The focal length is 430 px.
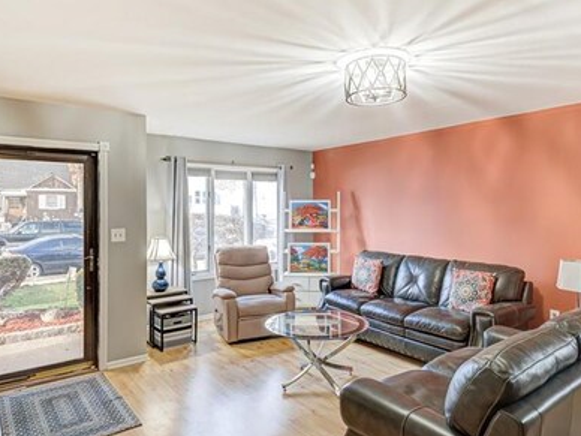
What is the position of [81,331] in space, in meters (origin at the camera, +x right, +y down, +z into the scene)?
(-2.02, 1.11, 4.25)

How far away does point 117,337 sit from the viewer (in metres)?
4.22

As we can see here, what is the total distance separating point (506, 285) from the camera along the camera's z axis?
419 cm

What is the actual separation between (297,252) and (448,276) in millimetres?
2340

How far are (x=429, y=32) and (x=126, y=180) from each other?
3098 millimetres

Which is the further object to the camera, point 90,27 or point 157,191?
point 157,191

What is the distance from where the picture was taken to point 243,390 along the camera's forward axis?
11.8 ft

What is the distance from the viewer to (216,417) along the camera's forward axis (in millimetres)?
3141

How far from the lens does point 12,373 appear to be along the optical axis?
3.88 m

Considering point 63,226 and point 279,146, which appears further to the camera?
point 279,146

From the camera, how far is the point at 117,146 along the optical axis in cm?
422

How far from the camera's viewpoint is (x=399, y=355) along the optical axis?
4.44 m

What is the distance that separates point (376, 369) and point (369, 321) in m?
0.68

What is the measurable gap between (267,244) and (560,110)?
4.16m

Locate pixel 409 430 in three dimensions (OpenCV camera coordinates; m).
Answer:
(0.50, 0.89, 1.79)

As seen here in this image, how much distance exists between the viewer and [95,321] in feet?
13.7

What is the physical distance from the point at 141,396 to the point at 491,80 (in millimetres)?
3673

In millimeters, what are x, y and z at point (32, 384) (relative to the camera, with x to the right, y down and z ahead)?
(-2210, 1429, 3763)

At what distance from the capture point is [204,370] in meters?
4.03

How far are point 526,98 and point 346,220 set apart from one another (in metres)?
3.21

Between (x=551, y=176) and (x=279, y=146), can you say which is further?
(x=279, y=146)

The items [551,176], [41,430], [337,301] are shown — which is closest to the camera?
[41,430]

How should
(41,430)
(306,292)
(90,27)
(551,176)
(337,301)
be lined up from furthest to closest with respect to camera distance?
(306,292), (337,301), (551,176), (41,430), (90,27)
